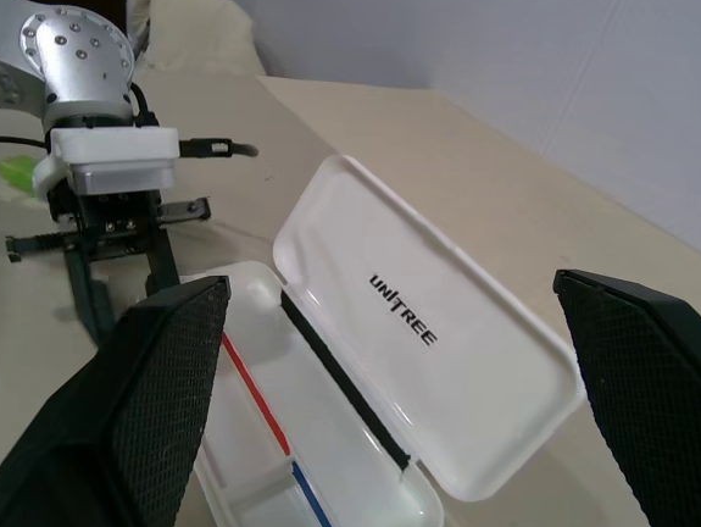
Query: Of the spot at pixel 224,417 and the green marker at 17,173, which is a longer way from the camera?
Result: The more distant is the green marker at 17,173.
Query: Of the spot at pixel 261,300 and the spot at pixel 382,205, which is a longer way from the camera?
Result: The more distant is the spot at pixel 261,300.
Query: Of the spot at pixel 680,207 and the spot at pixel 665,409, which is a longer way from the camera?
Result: The more distant is the spot at pixel 680,207.
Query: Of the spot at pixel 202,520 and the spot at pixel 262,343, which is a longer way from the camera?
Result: The more distant is the spot at pixel 262,343.
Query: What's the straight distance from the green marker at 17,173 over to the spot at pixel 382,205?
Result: Looks like 26.6 cm.
